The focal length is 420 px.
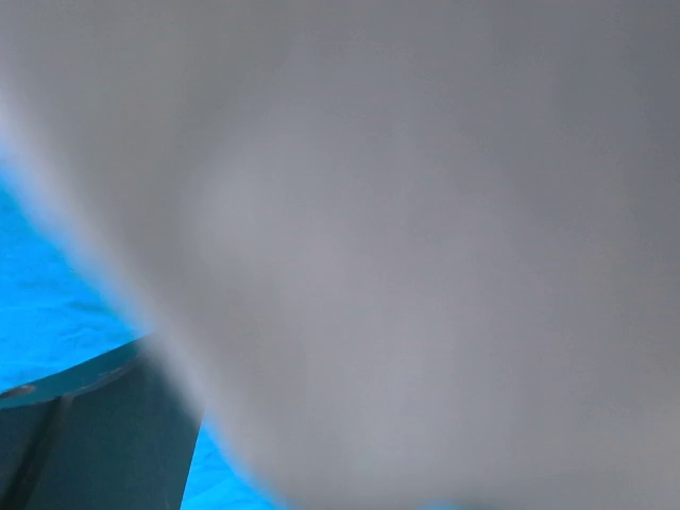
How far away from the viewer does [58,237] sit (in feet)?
0.483

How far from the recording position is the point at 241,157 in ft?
0.406

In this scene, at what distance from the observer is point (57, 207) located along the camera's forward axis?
13.9cm

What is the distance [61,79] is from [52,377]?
0.267 feet

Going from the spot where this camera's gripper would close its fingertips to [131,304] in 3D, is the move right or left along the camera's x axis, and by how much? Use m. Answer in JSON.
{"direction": "left", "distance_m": 0.082}

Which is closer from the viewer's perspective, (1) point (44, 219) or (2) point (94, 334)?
(1) point (44, 219)

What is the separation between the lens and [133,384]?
87 mm

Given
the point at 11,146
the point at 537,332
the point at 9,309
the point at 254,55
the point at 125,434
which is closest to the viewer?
the point at 125,434

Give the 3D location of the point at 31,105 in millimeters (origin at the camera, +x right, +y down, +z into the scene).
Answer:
(-89, -44, 118)

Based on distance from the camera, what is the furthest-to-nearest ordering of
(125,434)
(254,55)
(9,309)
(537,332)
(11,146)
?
(9,309) > (537,332) > (11,146) > (254,55) > (125,434)

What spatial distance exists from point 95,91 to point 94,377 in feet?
0.261

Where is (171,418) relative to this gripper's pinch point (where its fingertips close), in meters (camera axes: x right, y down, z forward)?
(-0.042, 0.023, -0.043)

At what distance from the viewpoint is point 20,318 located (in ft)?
0.580

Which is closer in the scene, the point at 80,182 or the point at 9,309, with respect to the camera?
the point at 80,182

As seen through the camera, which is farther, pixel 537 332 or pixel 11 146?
pixel 537 332

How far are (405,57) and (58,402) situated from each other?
0.104m

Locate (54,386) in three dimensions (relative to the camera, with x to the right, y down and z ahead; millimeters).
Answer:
(-53, 23, 76)

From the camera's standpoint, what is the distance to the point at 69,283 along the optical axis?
16.1cm

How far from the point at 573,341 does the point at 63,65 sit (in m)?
0.188

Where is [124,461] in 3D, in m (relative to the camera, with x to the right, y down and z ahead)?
(-0.044, 0.041, 0.084)

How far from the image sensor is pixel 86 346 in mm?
183

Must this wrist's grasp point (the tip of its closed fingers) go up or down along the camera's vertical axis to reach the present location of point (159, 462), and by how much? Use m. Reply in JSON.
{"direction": "down", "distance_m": 0.031}

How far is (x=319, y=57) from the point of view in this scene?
0.348 feet

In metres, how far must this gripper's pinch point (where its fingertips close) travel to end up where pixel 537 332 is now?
0.075

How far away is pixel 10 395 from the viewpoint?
0.231ft

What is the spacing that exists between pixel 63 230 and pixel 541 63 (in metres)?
0.159

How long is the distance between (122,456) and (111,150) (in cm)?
8.8
